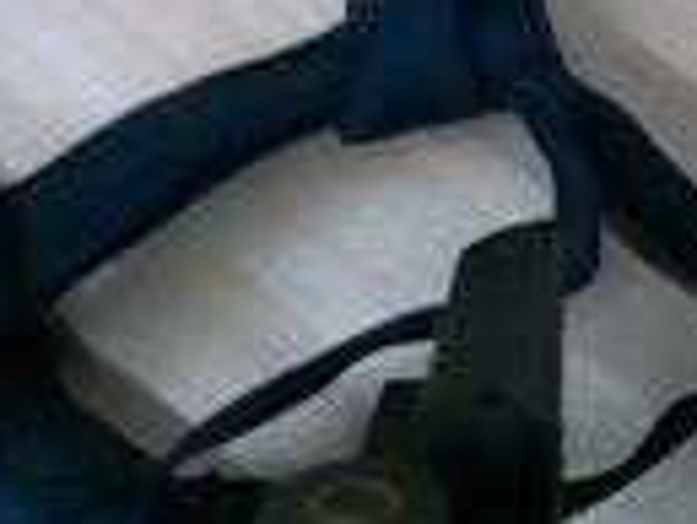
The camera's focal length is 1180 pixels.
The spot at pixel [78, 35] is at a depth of 0.15 metres.
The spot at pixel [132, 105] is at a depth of 0.15 metres.
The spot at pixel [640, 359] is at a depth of 0.12 metres.
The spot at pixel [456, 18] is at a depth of 0.12 metres.
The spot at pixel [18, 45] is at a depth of 0.15 metres.
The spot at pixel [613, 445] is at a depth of 0.13 metres.
